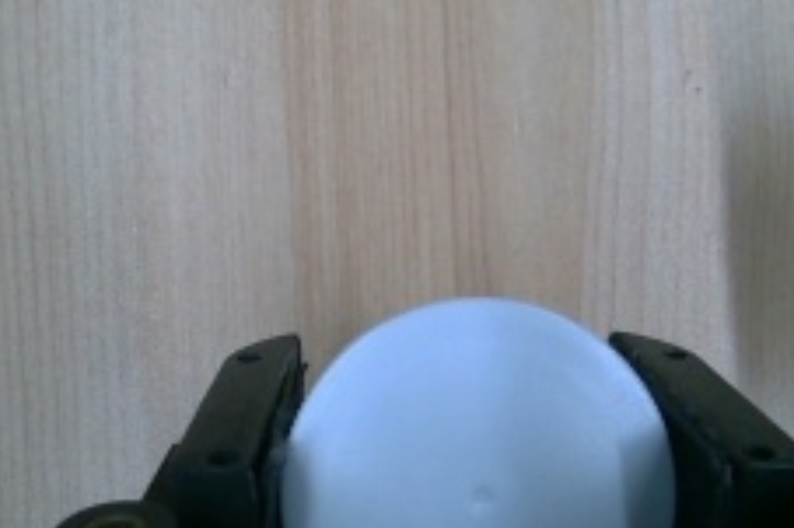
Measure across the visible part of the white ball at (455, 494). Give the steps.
Actual size ≈ 4.0 cm
Opposite edges: (285, 494), (673, 494)
Size in pixels = 673 - 285 = 388 px
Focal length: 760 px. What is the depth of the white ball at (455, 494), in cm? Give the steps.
Depth = focal length × actual size / size in pixels = 760 × 4.0 / 388 = 7.8 cm
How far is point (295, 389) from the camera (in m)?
0.096
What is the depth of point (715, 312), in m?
0.132
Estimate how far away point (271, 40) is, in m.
0.131
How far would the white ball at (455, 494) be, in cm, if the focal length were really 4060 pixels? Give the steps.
Depth = focal length × actual size / size in pixels = 4060 × 4.0 / 388 = 41.9 cm
